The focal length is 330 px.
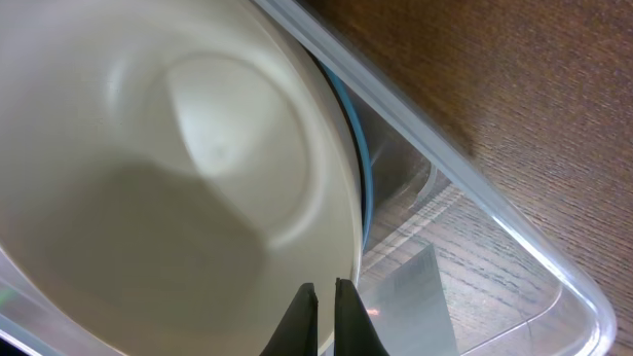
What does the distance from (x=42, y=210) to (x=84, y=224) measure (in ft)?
0.07

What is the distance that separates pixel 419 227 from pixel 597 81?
0.11m

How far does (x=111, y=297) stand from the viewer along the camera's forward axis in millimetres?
180

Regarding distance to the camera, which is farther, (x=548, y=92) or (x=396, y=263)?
(x=396, y=263)

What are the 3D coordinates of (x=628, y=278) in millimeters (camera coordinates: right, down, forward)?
(169, 54, 179)

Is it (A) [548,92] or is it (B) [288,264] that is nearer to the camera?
(A) [548,92]

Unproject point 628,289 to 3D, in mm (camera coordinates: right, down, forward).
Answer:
(172, 61, 182)

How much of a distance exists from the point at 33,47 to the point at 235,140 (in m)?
0.10

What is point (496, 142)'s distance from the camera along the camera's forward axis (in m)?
0.16

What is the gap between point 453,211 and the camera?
184mm

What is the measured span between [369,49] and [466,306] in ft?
0.55

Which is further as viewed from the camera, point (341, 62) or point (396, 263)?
point (396, 263)

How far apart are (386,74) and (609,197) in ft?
0.41

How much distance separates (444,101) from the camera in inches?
6.31

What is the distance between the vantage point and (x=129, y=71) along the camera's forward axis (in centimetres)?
17.3

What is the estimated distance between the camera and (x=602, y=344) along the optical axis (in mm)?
201

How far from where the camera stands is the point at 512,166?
0.17m

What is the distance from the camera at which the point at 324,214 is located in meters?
0.19

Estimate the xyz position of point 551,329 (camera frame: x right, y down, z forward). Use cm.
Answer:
(14.5, 9.4, 20.4)

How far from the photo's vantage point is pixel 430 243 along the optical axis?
0.20 m

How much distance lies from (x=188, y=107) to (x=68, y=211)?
8.7 centimetres
